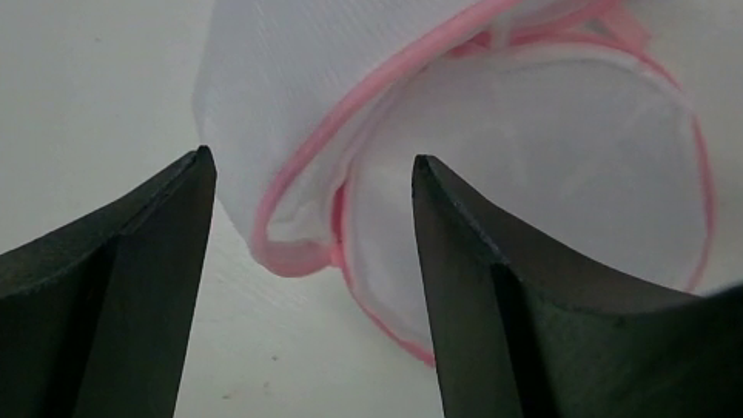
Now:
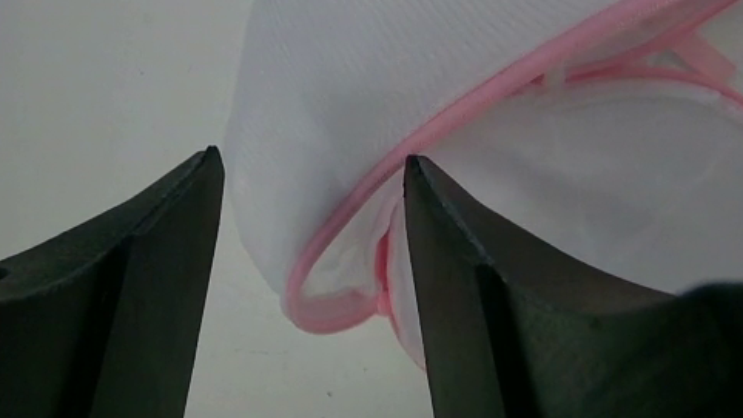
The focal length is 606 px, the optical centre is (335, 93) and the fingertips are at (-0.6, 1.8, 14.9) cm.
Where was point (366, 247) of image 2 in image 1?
[322, 201]
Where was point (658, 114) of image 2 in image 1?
[586, 76]
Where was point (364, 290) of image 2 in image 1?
[319, 241]
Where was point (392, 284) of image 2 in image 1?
[345, 237]
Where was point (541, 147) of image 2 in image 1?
[485, 101]
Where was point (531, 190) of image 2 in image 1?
[475, 140]
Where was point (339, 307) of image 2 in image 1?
[296, 255]
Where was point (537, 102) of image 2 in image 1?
[483, 62]
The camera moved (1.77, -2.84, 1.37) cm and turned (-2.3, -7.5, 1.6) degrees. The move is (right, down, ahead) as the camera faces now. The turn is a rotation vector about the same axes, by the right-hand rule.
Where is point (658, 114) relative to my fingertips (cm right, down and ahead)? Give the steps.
Same point in image 1: (586, 76)
Lens distortion: small
Corrected for the turn = (586, 76) rotated by (2.3, 7.5, -1.6) degrees = (685, 41)
Shift in y = 41 - 114 = -73 px
Pixels from centre = 41 - 93 = -52 px
Depth = (focal length · move down - pixels from centre · move ahead) / shift = (606 · (-2.84) - (-52) · 1.37) / (-73) = (-1721.04 - (-71.24)) / (-73) = -1649.8 / (-73) = 22.6 cm
Right of the camera ≈ 12.2 cm
Down from the camera ≈ 0.8 cm
Offset = (right, down, depth) - fingertips = (12.2, 0.8, 22.6) - (-0.6, 1.8, 14.9) = (12.8, -1.0, 7.7) cm
Would the fingertips close on that exact spot? no
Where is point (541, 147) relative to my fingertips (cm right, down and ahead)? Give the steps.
Same point in image 1: (485, 101)
Lens distortion: small
Corrected for the turn = (485, 101) rotated by (2.3, 7.5, -1.6) degrees = (572, 71)
Shift in y = 71 - 147 = -76 px
Pixels from centre = 71 - 93 = -22 px
Depth = (focal length · move down - pixels from centre · move ahead) / shift = (606 · (-2.84) - (-22) · 1.37) / (-76) = (-1721.04 - (-30.14)) / (-76) = -1690.9 / (-76) = 22.2 cm
Right of the camera = (x - centre x) · depth / focal length = (541 - 335) · 22.2 / 606 = 7.5 cm
Down from the camera = (y - centre y) · depth / focal length = (147 - 93) · 22.2 / 606 = 2.0 cm
Offset = (right, down, depth) - fingertips = (7.5, 2.0, 22.2) - (-0.6, 1.8, 14.9) = (8.1, 0.2, 7.3) cm
Would the fingertips close on that exact spot? no
